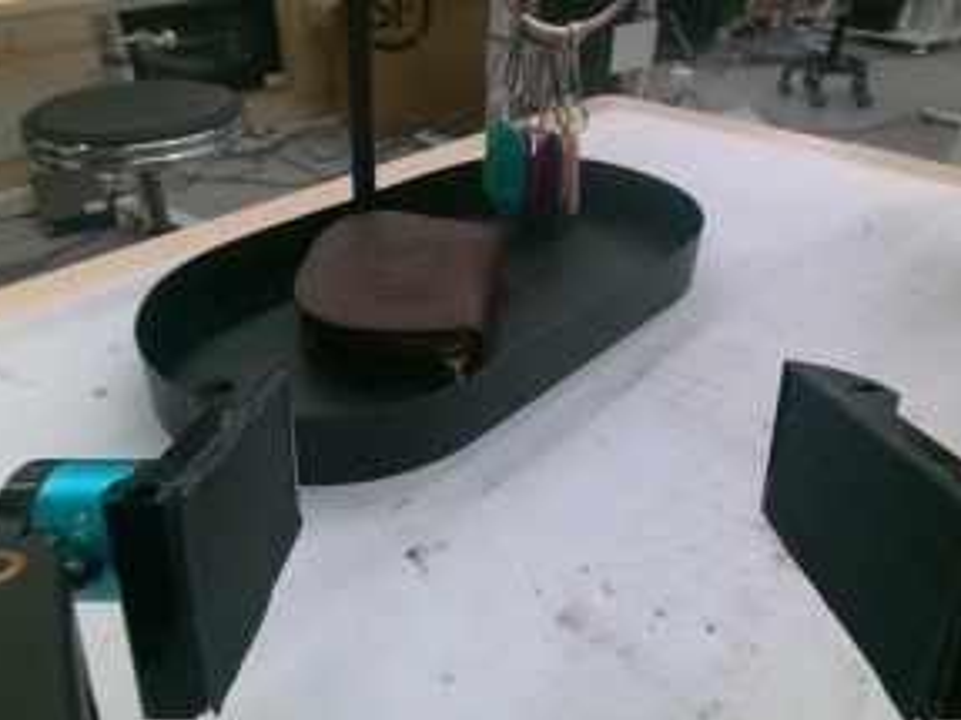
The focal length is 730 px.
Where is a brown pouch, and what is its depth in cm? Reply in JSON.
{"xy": [396, 276], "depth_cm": 31.2}
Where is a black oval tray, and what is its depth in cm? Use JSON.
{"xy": [601, 269], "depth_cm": 38.3}
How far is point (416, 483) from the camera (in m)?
0.250
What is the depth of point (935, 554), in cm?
7.4
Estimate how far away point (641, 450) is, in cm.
26.6
